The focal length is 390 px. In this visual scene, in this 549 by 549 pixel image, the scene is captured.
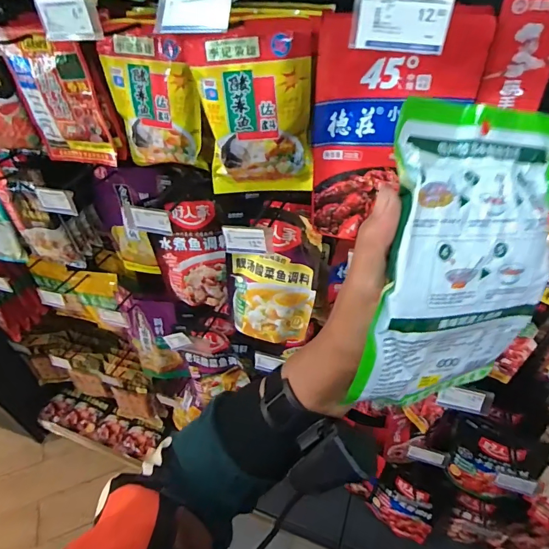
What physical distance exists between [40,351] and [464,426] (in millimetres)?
1364

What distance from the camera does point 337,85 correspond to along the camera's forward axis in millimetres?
455

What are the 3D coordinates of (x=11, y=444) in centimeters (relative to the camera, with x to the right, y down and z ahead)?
(-105.1, 67.9, 157.1)

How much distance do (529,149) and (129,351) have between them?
48.40 inches

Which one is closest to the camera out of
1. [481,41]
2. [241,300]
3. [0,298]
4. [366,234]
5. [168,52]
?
[366,234]

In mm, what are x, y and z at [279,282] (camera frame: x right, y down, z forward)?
(9, 14, 714)

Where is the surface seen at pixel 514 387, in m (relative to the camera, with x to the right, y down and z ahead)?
(0.557, 0.263, 0.913)

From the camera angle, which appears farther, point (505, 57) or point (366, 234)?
point (505, 57)

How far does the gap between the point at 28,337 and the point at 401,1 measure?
143.7cm

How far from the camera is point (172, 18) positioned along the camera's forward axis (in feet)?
1.26

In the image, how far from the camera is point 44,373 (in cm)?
145.5

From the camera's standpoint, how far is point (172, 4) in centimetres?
38.6

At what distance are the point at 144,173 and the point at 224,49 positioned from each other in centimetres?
36.4

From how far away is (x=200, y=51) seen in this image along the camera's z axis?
49.7cm

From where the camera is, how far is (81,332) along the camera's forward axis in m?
1.35

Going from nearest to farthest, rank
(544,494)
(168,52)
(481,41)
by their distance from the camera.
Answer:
1. (481,41)
2. (168,52)
3. (544,494)

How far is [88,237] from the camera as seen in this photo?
3.124 ft

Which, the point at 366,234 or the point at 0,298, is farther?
the point at 0,298

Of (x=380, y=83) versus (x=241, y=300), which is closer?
(x=380, y=83)

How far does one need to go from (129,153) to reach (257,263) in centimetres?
30.6

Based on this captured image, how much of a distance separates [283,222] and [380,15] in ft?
1.19

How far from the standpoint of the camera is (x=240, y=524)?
1220 millimetres

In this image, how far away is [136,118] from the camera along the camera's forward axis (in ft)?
2.10
